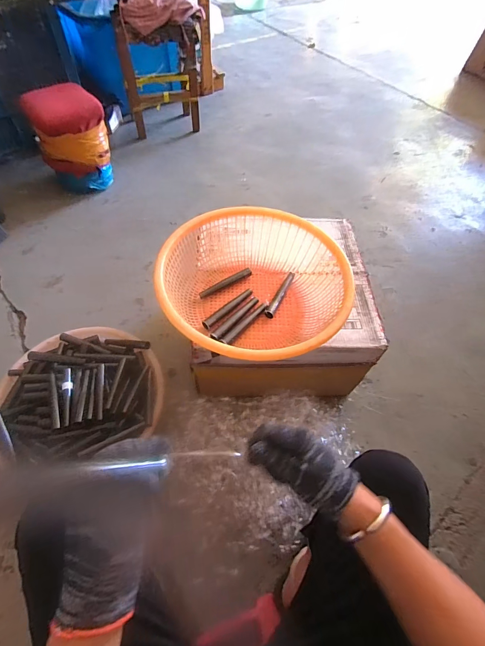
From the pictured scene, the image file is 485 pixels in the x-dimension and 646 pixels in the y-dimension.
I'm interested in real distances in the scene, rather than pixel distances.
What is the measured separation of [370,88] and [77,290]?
204.5cm

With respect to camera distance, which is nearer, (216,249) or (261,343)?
(261,343)

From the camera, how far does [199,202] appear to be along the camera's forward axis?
4.547ft

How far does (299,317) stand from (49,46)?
1.628 m

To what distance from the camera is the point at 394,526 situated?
328 mm

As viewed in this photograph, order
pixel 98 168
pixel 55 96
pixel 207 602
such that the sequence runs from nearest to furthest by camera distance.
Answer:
pixel 207 602 → pixel 55 96 → pixel 98 168

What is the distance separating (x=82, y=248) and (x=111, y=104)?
0.887m

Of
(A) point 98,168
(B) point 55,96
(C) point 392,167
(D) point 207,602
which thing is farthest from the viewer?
(C) point 392,167

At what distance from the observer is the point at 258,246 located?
0.827m

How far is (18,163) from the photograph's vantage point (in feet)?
4.664

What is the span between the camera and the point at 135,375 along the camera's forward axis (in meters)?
0.817

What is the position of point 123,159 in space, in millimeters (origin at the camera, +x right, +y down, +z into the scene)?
(-570, -783, 1533)

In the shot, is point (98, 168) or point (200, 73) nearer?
point (98, 168)

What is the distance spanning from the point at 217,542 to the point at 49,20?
1987mm

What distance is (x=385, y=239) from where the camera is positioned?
134.5 cm

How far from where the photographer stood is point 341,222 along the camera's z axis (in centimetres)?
93.9

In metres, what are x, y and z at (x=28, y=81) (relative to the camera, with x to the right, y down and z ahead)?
(-0.921, -1.041, 1.380)

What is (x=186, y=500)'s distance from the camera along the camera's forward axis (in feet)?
2.492

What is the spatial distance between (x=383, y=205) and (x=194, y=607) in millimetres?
1622

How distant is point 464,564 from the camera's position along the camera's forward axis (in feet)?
2.385

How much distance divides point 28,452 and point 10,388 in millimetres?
172

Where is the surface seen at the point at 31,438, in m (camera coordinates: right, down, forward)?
(-0.477, 0.261, 0.717)
